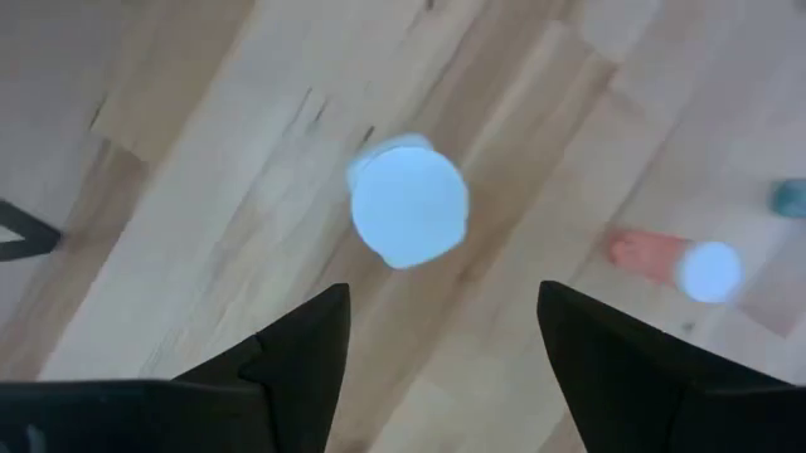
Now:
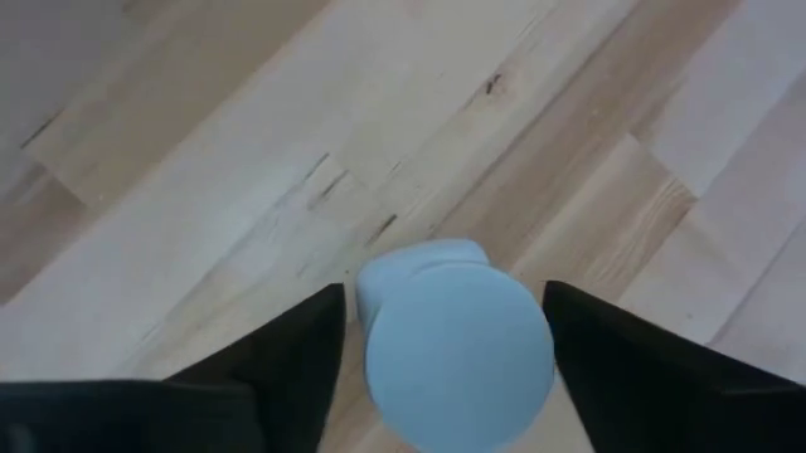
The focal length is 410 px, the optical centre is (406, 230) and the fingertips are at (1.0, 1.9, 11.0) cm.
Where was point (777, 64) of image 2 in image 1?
out of view
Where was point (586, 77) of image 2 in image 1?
out of view
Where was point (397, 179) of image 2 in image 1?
[369, 96]
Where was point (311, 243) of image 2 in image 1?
[314, 160]
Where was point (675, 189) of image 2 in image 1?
[598, 62]
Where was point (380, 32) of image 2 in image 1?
out of view
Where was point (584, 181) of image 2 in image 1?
[522, 68]
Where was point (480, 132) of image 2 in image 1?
[429, 44]
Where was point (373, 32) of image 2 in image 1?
out of view
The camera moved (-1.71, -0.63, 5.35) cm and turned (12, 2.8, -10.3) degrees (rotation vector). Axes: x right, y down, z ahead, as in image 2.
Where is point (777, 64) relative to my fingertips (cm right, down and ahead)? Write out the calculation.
Match in image 1: out of view, so can't triangulate
Depth: about 19.1 cm
Right of the camera: about 17.5 cm
Down from the camera: about -7.8 cm
Offset = (right, down, depth) - fingertips = (17.5, -7.8, 19.1) - (1.0, 1.9, 11.0) = (16.5, -9.7, 8.1) cm
Would the fingertips close on that exact spot? no
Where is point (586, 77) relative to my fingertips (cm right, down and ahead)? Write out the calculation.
Match in image 1: out of view, so can't triangulate
Depth: about 18.0 cm
Right of the camera = (x - centre x) * depth / focal length = (586 - 406) * 18.0 / 410 = 7.9 cm
Down from the camera = (y - centre y) * depth / focal length = (77 - 230) * 18.0 / 410 = -6.7 cm
Offset = (right, down, depth) - fingertips = (7.9, -6.7, 18.0) - (1.0, 1.9, 11.0) = (6.9, -8.6, 7.0) cm
Would the fingertips close on that exact spot? no
